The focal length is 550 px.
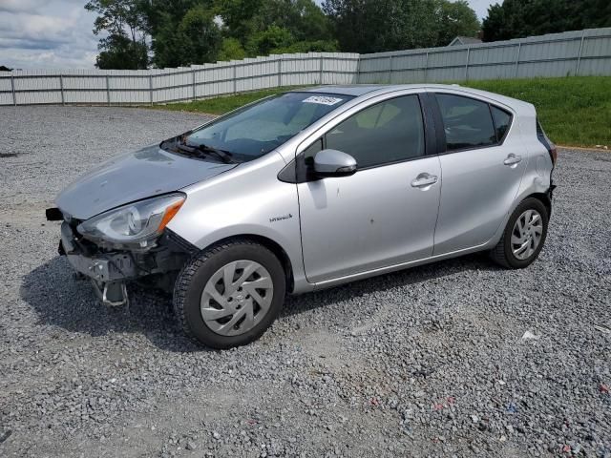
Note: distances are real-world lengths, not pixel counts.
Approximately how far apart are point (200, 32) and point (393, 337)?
40823 millimetres

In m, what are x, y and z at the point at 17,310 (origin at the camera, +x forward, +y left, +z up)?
(3.94, 2.08, -0.59)

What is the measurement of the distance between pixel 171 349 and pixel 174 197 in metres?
0.98

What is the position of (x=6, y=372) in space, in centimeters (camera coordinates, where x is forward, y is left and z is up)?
(318, 175, -84)

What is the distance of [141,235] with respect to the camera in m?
3.21

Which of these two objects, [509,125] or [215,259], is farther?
[509,125]

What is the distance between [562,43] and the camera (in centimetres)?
2164

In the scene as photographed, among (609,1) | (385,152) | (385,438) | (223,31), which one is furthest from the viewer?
(223,31)

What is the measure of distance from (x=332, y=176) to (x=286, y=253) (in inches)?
24.0

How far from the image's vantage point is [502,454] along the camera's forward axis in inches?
103

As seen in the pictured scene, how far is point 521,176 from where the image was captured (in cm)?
474

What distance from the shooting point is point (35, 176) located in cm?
853

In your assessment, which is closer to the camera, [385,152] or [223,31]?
[385,152]

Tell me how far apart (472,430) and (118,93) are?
27.0m

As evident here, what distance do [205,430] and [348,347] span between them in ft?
3.86

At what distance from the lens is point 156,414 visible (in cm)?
286

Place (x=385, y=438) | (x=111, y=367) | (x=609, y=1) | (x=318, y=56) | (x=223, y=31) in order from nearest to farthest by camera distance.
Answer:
1. (x=385, y=438)
2. (x=111, y=367)
3. (x=318, y=56)
4. (x=609, y=1)
5. (x=223, y=31)

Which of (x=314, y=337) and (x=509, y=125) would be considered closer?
(x=314, y=337)

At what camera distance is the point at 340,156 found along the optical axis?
3.57m

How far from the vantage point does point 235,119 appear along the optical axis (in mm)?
4637

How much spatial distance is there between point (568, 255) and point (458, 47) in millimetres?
22113

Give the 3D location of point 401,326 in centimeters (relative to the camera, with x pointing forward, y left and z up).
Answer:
(386, -68, -69)

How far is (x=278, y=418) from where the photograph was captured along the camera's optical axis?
2846 mm
